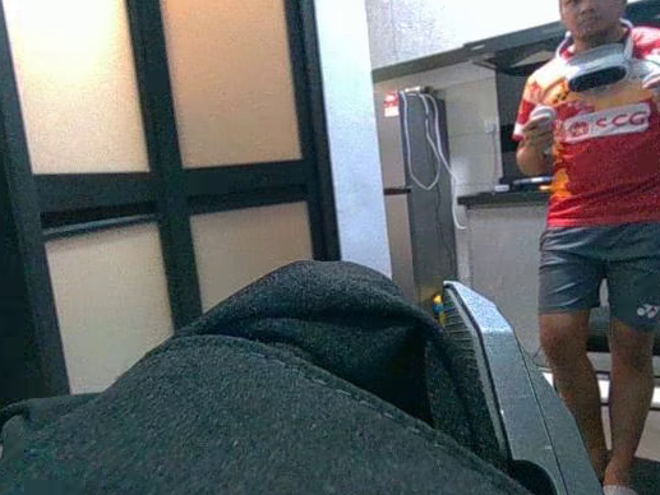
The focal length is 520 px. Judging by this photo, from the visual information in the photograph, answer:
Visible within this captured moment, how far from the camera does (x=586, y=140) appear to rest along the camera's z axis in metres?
1.333

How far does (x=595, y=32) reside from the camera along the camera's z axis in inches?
50.57

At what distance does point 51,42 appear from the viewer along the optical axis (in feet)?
2.653

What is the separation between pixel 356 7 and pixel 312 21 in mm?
172

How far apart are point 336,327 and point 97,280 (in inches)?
34.40

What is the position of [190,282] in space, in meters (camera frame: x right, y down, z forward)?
(-0.266, 0.066, 1.004)

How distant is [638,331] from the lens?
1.288 m

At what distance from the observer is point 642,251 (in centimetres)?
126.4

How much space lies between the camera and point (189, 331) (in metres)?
0.090

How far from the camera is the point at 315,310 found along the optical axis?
0.290ft

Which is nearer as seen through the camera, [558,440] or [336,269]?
[558,440]

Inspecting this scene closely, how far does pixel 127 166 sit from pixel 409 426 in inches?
36.77

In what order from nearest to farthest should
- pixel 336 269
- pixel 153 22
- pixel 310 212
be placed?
pixel 336 269
pixel 153 22
pixel 310 212

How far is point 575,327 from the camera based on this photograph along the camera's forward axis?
4.433ft

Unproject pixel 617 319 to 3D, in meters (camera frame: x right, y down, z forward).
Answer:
(0.754, 0.189, 1.322)

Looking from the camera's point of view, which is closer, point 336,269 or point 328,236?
point 336,269

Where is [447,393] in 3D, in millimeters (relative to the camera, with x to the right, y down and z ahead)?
(19, 23, 83)

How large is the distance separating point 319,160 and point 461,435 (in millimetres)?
1088

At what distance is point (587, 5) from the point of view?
4.089 ft

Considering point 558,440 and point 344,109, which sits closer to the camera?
point 558,440

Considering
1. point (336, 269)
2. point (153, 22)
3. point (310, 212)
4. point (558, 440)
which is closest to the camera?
point (558, 440)

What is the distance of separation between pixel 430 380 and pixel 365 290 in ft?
0.061

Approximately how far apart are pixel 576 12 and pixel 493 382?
1486 mm
